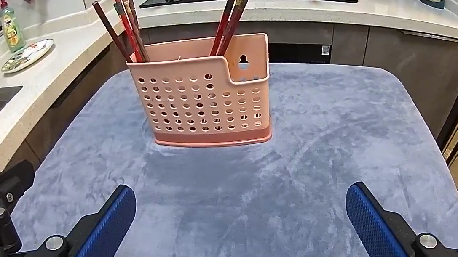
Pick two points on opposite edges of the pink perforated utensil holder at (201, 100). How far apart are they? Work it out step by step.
Real span ≈ 15.8 cm
Edges: (197, 39), (205, 146)
Span in pixels = √((205 - 197)² + (146 - 39)²) = 107 px
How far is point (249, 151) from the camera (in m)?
0.37
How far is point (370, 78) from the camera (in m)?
0.50
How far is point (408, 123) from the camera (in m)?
0.39
